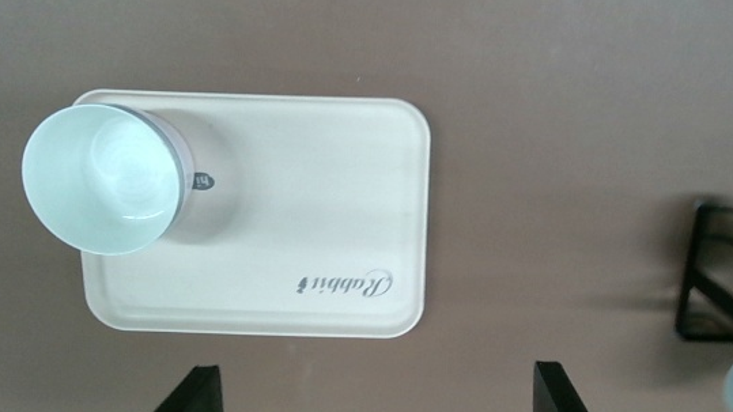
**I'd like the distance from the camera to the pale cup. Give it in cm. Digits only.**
44.2

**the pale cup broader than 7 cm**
Yes

